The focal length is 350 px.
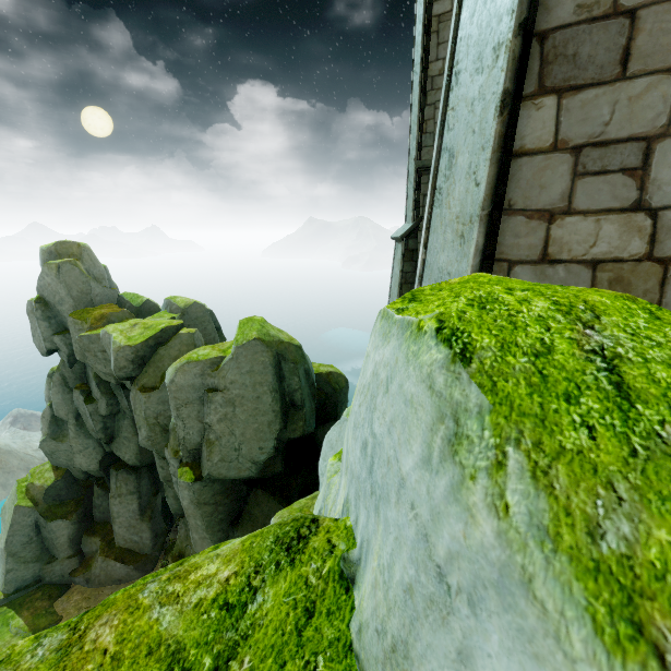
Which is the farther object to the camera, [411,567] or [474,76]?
[474,76]

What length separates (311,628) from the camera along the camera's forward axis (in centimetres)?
113

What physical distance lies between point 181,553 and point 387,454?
21486mm

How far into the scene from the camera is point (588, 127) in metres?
2.24

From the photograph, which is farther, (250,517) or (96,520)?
(96,520)

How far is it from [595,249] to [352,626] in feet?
8.45

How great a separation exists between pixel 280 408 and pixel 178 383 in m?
3.71

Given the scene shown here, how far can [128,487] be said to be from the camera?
70.6 ft

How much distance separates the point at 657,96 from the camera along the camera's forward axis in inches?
81.4

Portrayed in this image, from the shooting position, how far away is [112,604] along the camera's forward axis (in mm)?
1331

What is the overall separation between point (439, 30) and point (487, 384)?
12276mm

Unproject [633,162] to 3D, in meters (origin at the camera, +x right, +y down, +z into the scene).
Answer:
(1.85, -1.08, 2.19)

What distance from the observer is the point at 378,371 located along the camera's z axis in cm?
124

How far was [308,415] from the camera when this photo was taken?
13363 millimetres

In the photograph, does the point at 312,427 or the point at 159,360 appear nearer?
the point at 312,427

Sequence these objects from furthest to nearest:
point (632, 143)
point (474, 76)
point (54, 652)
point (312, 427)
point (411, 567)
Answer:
point (312, 427), point (474, 76), point (632, 143), point (54, 652), point (411, 567)

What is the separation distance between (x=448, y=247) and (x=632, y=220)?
1150 mm

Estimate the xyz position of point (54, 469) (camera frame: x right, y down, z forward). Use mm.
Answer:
(-18062, 8619, 22249)

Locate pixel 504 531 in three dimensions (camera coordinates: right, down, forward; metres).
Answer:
(0.30, 0.35, 0.62)

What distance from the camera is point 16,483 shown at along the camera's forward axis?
21.5 meters

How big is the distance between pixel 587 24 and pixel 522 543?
3002mm

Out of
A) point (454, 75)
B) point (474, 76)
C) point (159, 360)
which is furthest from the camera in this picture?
point (159, 360)

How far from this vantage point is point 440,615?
741 mm
